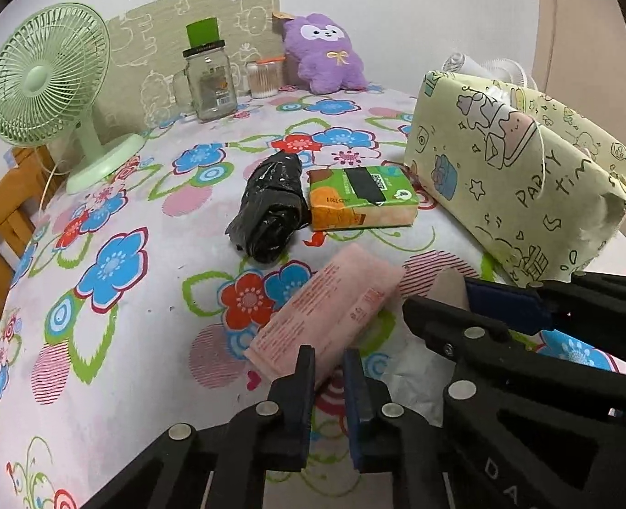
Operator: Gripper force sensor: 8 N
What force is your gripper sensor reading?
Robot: My gripper force sensor reads 8 N.
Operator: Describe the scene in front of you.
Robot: A table covered with a colourful floral cloth holds several items, including a fan, a glass jar, a purple plush toy and a few small packages. A pale yellow bag printed with cartoons stands on the right. Black gripper parts reach in from the bottom and right edges.
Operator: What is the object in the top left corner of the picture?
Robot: It is a pale green electric fan.
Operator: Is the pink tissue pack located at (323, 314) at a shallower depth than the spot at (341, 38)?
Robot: Yes.
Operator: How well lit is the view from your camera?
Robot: Fairly bright and even.
